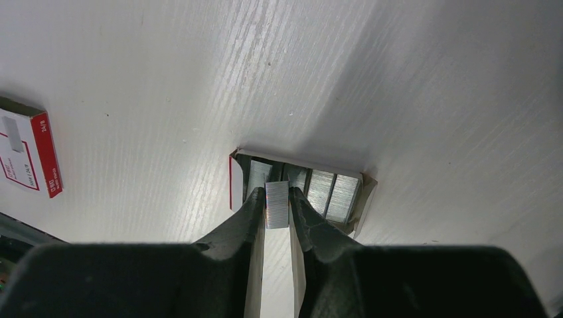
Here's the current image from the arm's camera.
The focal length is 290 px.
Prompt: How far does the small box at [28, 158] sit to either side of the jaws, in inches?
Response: 6.4 in to the left

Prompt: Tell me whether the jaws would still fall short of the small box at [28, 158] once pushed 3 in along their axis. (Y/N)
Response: N

